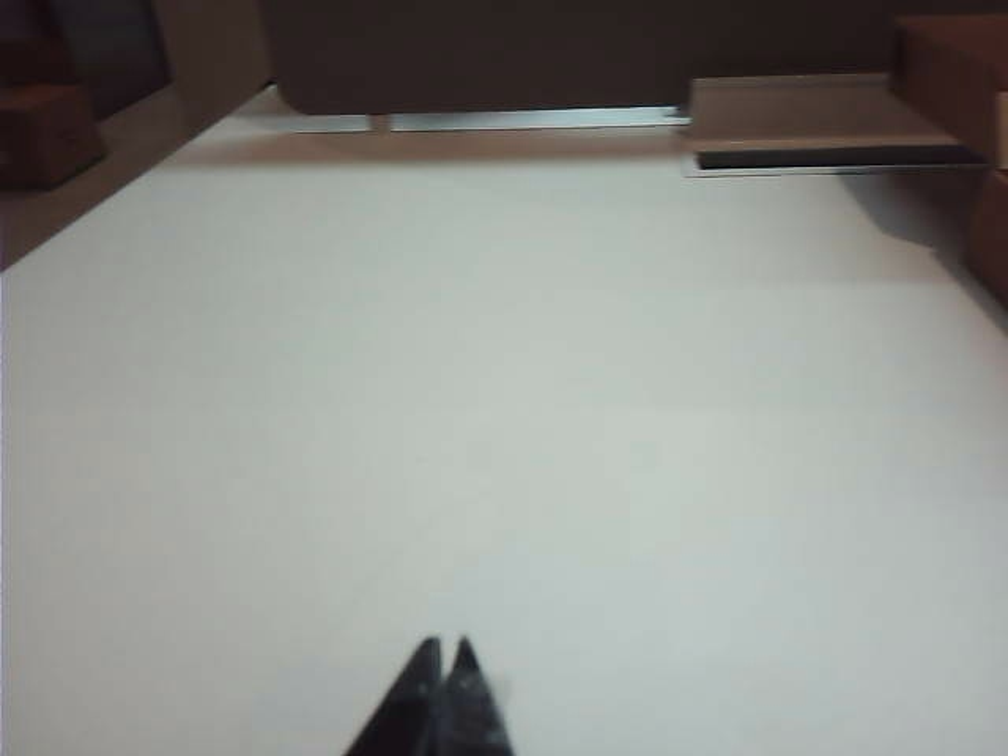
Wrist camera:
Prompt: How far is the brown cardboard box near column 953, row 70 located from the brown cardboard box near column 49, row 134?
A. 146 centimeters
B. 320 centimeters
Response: B

